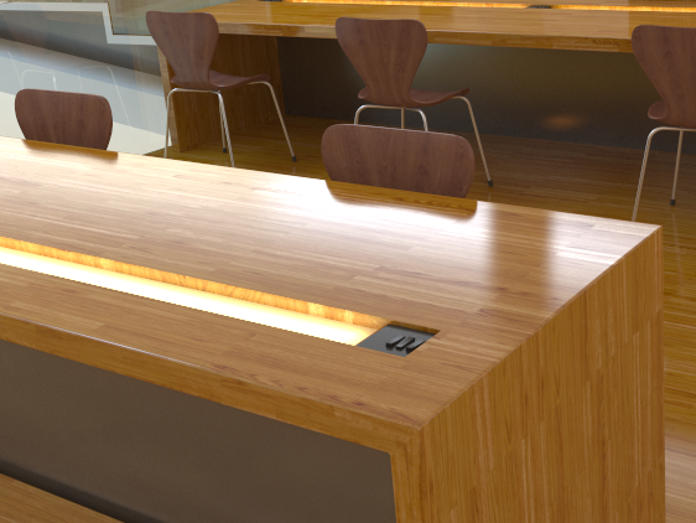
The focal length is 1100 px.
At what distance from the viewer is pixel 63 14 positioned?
460cm

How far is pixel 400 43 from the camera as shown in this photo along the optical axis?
12.2ft

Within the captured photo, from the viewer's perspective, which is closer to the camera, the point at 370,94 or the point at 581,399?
the point at 581,399

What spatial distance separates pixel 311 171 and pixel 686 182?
4.99 ft

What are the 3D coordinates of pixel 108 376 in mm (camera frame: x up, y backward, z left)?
(-169, -1698, 356)

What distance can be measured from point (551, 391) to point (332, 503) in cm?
36

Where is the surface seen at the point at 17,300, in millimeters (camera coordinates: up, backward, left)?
(-61, -1841, 531)

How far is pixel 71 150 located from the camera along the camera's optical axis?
9.01 feet

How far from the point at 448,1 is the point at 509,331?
330 cm

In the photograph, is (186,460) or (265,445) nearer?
(265,445)

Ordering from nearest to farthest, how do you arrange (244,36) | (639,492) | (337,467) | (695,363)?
1. (337,467)
2. (639,492)
3. (695,363)
4. (244,36)

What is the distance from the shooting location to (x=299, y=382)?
1465 mm

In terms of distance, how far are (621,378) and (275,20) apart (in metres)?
3.04

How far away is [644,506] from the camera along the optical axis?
1976 millimetres

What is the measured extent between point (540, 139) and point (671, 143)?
0.60m

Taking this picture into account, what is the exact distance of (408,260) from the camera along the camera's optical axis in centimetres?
183

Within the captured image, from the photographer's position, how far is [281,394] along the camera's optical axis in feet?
4.77

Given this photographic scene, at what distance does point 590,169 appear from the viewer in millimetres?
4213

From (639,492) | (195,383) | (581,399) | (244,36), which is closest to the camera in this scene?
(195,383)

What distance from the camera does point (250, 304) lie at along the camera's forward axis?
1.78 m

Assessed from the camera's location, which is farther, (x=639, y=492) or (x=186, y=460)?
(x=639, y=492)

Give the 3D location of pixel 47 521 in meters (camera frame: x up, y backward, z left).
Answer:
(-0.40, -1.81, 0.47)

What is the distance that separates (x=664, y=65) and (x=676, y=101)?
0.12 m
